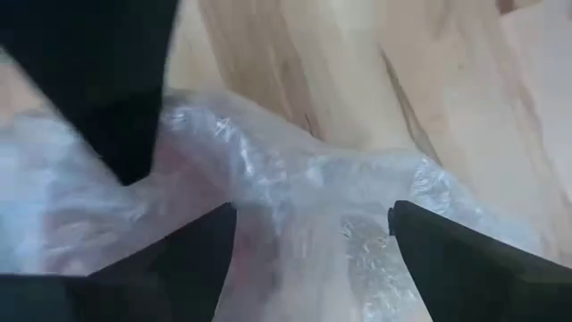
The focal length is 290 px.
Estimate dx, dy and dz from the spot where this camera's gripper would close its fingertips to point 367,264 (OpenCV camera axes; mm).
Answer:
(39, 43, 66)

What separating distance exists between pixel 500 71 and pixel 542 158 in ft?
0.186

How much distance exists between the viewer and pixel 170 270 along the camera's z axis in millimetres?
60

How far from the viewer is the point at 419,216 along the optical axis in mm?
89

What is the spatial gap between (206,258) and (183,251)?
0.43 inches

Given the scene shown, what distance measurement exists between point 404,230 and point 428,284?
0.061 ft

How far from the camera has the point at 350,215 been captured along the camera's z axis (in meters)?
0.174

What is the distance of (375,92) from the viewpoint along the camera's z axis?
0.596 ft

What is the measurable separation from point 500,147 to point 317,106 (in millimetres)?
112

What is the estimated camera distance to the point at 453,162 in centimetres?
17.4

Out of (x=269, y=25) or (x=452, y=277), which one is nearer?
(x=452, y=277)

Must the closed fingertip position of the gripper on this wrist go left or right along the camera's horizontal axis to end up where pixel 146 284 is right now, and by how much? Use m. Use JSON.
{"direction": "left", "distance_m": 0.036}

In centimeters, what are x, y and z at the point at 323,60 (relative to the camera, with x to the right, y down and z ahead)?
(2.3, -6.5, 18.6)

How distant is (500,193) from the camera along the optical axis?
0.560ft

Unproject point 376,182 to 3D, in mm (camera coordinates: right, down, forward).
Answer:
(54, 12, 173)

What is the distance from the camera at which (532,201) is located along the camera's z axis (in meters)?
0.168

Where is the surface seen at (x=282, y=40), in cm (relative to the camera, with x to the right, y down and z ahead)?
(-0.3, -7.9, 18.9)

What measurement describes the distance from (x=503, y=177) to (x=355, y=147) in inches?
3.49

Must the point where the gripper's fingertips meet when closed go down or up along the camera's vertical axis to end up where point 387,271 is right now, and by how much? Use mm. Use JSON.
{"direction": "down", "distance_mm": 47}

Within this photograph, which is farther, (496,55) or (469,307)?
(496,55)

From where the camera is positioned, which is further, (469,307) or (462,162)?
(462,162)

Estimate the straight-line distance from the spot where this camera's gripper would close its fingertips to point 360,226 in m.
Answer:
0.076

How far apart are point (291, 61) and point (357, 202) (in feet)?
0.326

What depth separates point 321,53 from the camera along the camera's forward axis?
0.186m

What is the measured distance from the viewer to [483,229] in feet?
0.559
